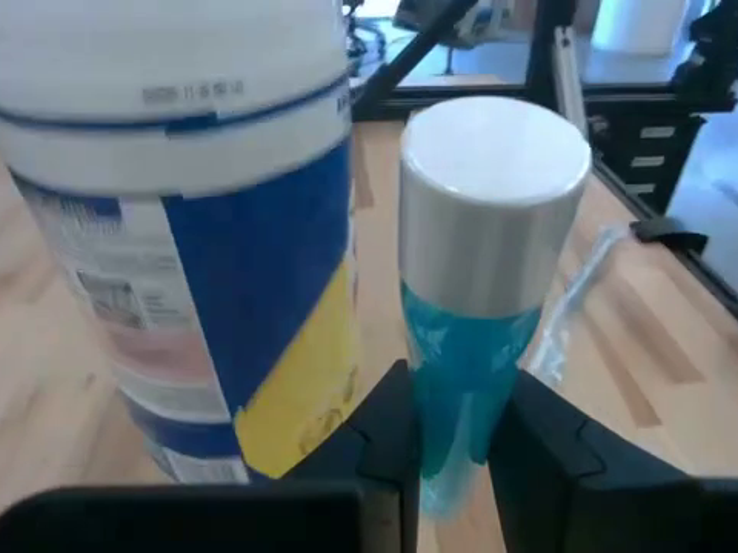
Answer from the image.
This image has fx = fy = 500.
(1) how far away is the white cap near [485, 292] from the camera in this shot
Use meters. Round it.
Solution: 0.06m
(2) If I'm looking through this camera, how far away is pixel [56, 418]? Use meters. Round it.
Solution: 0.28m
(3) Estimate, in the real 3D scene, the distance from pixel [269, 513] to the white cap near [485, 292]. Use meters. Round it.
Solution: 0.03m
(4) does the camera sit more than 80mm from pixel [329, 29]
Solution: yep
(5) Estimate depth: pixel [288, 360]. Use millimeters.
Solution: 181mm
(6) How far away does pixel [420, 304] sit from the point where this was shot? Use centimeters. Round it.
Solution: 6cm
